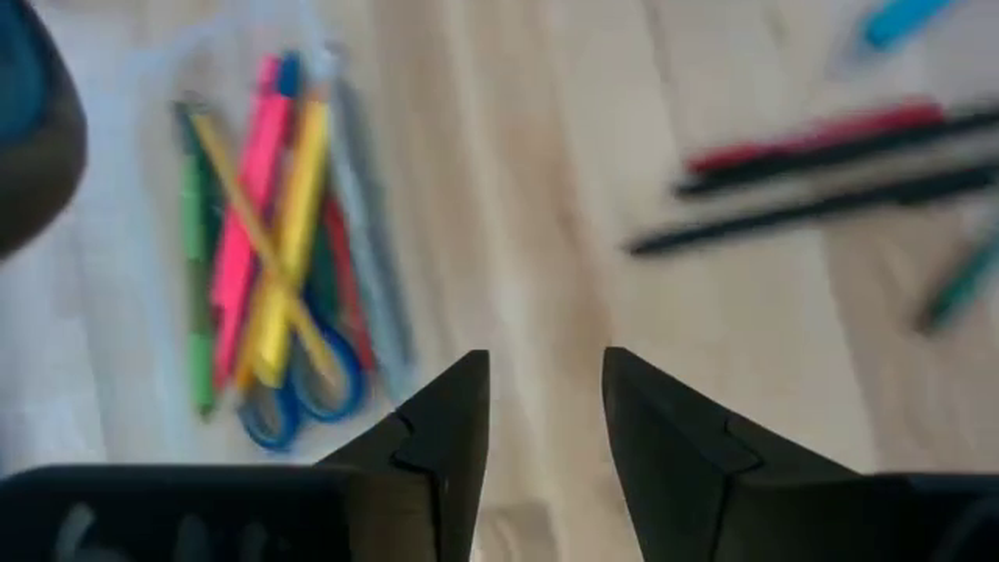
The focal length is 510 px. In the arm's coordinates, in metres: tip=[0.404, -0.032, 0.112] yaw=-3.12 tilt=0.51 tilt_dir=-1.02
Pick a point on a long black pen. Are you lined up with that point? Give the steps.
Long black pen: pixel (948, 184)
Going straight down, the gripper lands at: (600, 352)
Gap right in the image: about 0.128 m
Gap up in the image: about 0.062 m
Image right, in the arm's axes = (cos(yaw), sin(yaw)) = (cos(-3.12), sin(-3.12)) = (-1.000, -0.022)
Image up, in the arm's axes = (-sin(yaw), cos(yaw)) = (0.022, -1.000)
Move = gap right * image right + gap up * image up = 0.128 * (-1.000, -0.022) + 0.062 * (0.022, -1.000) = (-0.127, -0.065) m
Target = tip + move = (0.404, -0.032) + (-0.127, -0.065) = (0.277, -0.097) m
Length of the move = sqrt((-0.127)^2 + (-0.065)^2) = 0.143 m
Lined up (within 0.02 m)? 0.143 >= 0.02, so no
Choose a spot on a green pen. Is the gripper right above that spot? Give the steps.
Green pen: pixel (195, 189)
Going straight down, the gripper lands at: (600, 352)
Gap right in the image: about -0.209 m
Gap up in the image: about 0.085 m
Image right, in the arm's axes = (cos(yaw), sin(yaw)) = (cos(-3.12), sin(-3.12)) = (-1.000, -0.022)
Image up, in the arm's axes = (-sin(yaw), cos(yaw)) = (0.022, -1.000)
Move = gap right * image right + gap up * image up = -0.209 * (-1.000, -0.022) + 0.085 * (0.022, -1.000) = (0.211, -0.080) m
Target = tip + move = (0.404, -0.032) + (0.211, -0.080) = (0.615, -0.112) m
Length of the move = sqrt(0.211^2 + (-0.080)^2) = 0.226 m
Lined up (within 0.02 m)? 0.226 >= 0.02, so no
